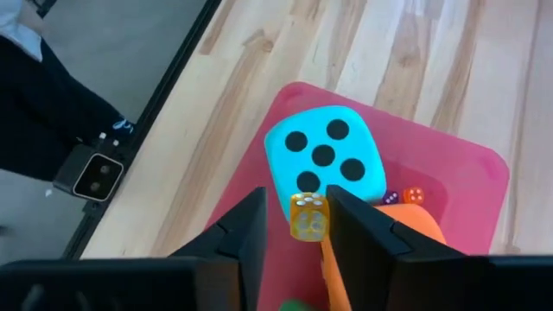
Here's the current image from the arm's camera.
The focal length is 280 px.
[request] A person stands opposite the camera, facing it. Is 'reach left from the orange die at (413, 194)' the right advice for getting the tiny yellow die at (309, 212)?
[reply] no
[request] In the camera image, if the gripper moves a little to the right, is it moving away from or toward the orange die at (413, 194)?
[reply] toward
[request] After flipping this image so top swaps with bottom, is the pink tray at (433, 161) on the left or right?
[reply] right
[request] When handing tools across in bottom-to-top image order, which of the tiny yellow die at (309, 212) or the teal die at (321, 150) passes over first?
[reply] the tiny yellow die
